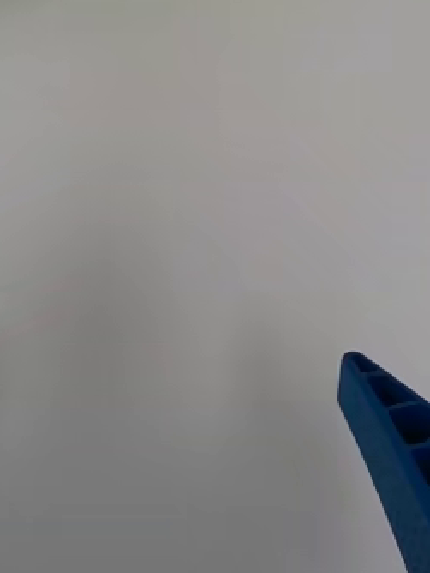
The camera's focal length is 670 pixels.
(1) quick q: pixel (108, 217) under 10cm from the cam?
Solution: nope
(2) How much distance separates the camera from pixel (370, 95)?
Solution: 30cm
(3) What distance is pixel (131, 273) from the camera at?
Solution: 25cm
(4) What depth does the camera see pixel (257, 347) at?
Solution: 26cm
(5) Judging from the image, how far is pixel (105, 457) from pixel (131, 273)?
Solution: 6cm
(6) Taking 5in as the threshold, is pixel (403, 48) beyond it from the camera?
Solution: yep
